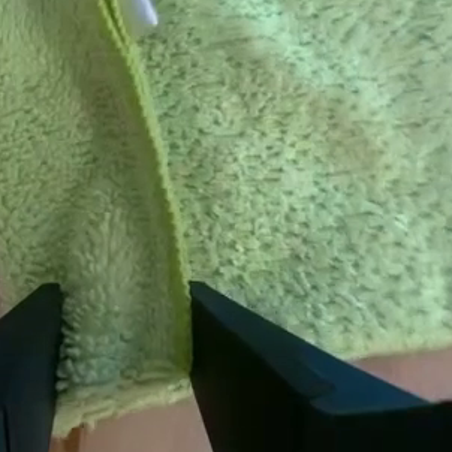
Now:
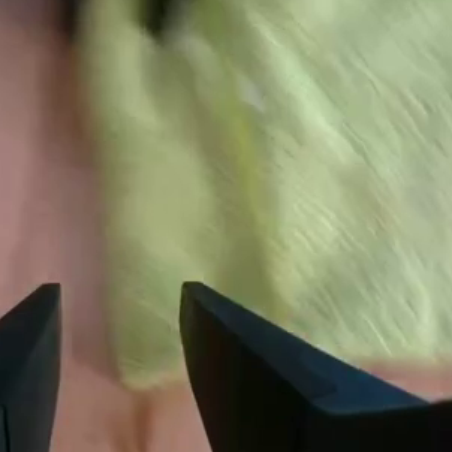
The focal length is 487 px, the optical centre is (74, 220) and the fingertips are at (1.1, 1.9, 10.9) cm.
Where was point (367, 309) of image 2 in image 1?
[352, 283]
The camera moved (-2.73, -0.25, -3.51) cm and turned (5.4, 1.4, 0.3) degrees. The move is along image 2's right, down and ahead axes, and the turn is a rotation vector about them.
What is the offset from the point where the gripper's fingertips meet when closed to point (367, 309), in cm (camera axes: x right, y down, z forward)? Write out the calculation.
Match in image 1: (352, 283)
Lens distortion: small
With the camera's turn undone = (352, 283) rotated by (-5.4, -1.4, -0.3) degrees = (341, 328)
Disparity in x = 341 − 367 = -26 px
Pixels from centre = 341 − 74 = 267 px
Depth = (focal length × move right − pixels from centre × move ahead) ÷ disparity = (487 × (-2.73) − 267 × (-3.51)) ÷ (-26) = (-1329.51 − (-937.17)) ÷ (-26) = -392.34 ÷ (-26) = 15.1 cm
Right of the camera = (x − centre x) × depth ÷ focal length = (367 − 74) × 15.1 ÷ 487 = 9.1 cm
Down from the camera = (y − centre y) × depth ÷ focal length = (309 − 220) × 15.1 ÷ 487 = 2.8 cm
From the fingertips = (right, down, depth) − fingertips = (9.1, 2.8, 15.1) − (1.1, 1.9, 10.9) = (8.0, 0.9, 4.2) cm
If I closed now, would that point be between the fingertips? no
